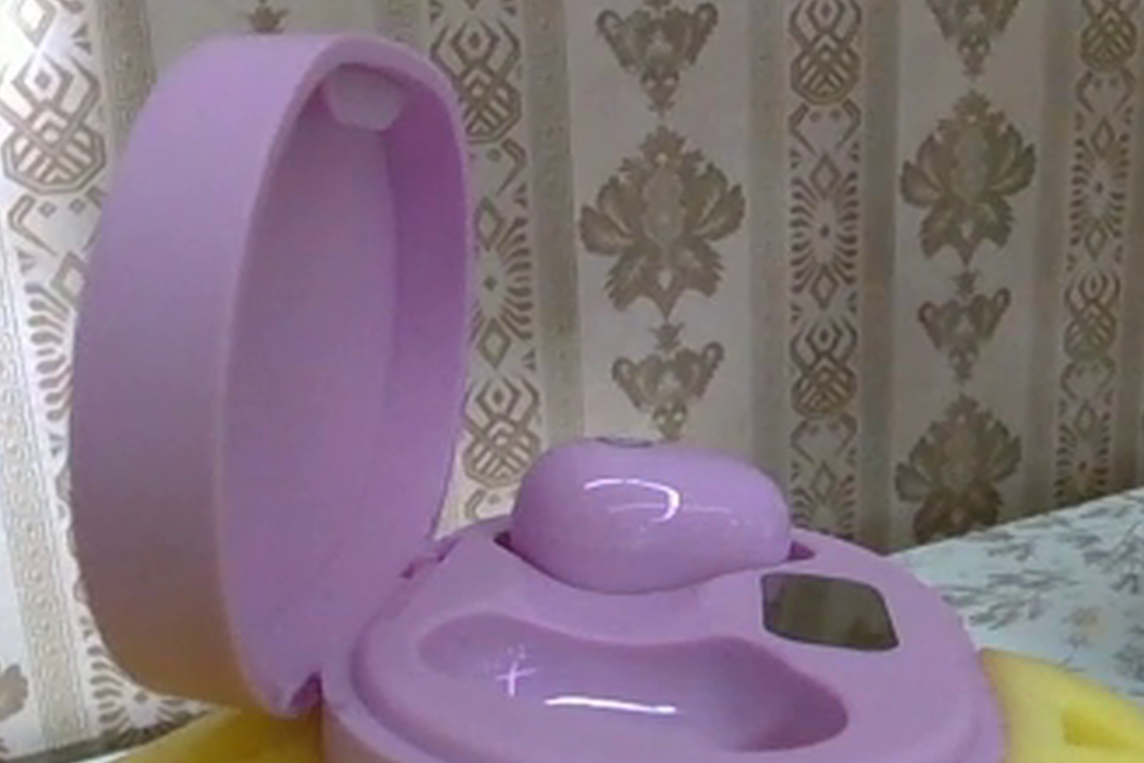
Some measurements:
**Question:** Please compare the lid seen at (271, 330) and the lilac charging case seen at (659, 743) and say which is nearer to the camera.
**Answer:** lilac charging case

